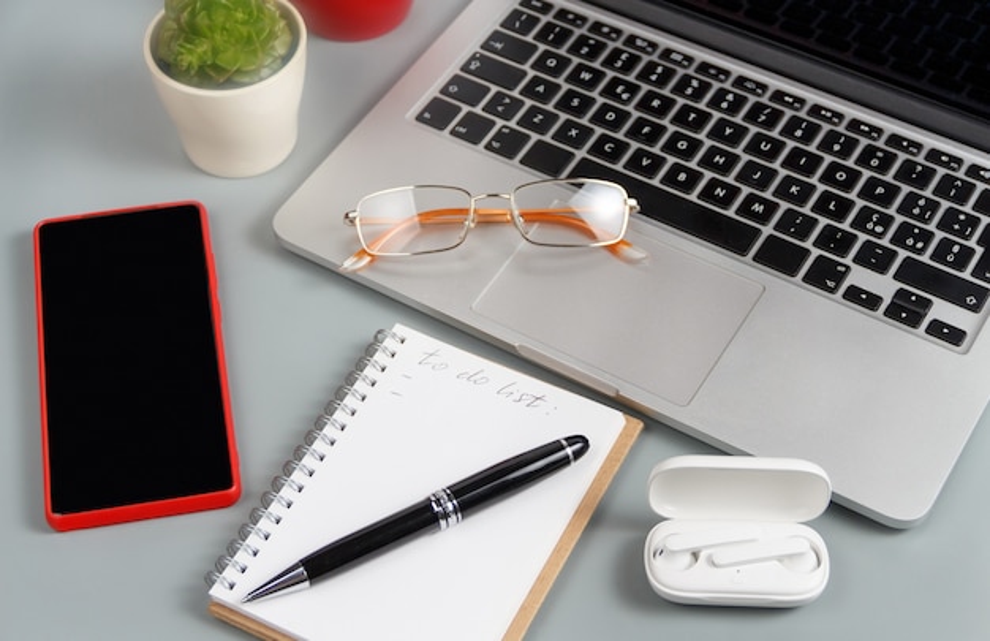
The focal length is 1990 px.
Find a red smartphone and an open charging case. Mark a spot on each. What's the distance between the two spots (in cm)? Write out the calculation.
Red smartphone: pixel (130, 366), depth ≈ 84.1 cm
Open charging case: pixel (737, 531), depth ≈ 78.4 cm
Difference across the image ≈ 25.7 cm
Depth difference = 84.1 − 78.4 = 5.7 cm
Total distance = √(difference across the image² + depth difference²) = √(25.7² + 5.7²) = 26.3 cm
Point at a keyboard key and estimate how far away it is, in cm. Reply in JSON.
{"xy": [679, 211], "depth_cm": 89.8}
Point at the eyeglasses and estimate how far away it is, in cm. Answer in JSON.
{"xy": [462, 214], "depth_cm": 89.7}
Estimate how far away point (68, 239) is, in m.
0.890
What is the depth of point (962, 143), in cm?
92.0
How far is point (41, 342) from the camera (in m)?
0.852
